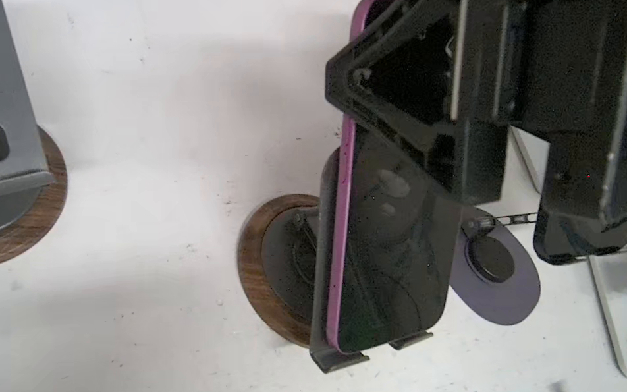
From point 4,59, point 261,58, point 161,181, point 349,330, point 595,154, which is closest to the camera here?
point 595,154

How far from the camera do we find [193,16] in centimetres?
34.9

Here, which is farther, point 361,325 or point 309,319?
point 309,319

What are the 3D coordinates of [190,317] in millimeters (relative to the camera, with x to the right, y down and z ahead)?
(-66, 60, 224)

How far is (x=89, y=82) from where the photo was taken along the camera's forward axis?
0.903 feet

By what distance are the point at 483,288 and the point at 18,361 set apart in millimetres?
285

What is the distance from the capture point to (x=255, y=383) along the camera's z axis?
0.727ft

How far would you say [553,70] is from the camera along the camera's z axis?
0.376 feet

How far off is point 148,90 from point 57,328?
16.0cm

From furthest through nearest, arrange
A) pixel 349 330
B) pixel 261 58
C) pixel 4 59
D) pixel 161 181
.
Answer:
pixel 261 58, pixel 161 181, pixel 349 330, pixel 4 59

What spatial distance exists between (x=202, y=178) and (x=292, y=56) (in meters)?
0.145

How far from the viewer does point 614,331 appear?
34.5 cm

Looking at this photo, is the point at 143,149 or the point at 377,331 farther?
the point at 143,149

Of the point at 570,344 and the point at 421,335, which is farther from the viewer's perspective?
the point at 570,344

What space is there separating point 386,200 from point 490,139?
7.9 cm

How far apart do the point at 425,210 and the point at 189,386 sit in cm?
13.7

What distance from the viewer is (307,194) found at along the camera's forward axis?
301mm

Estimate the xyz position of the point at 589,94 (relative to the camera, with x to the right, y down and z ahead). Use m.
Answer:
(0.058, -0.020, 0.110)

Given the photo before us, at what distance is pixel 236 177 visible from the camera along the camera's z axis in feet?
0.932

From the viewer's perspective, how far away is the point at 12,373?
0.574 ft

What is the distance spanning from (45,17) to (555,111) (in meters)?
0.310

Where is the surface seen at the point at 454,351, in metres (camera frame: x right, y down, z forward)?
(0.083, 0.090, 0.285)

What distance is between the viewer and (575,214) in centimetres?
11.5
